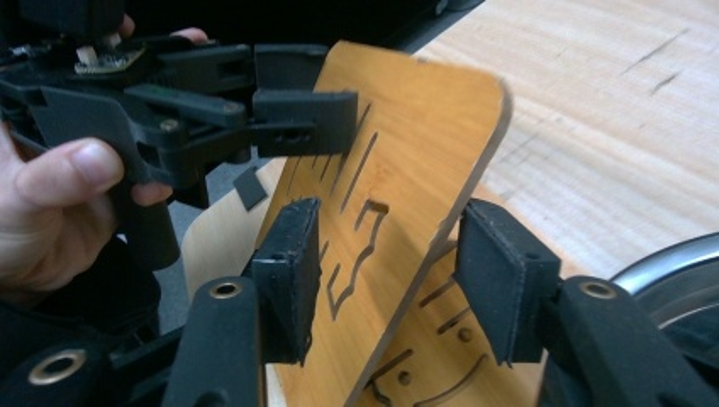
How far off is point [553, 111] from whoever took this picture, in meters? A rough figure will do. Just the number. 0.21
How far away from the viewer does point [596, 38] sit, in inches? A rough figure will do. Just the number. 9
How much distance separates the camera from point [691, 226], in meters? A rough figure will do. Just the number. 0.15
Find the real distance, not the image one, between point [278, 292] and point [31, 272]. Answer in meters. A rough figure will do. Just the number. 0.15
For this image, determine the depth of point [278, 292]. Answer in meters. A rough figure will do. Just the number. 0.07
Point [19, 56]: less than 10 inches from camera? yes
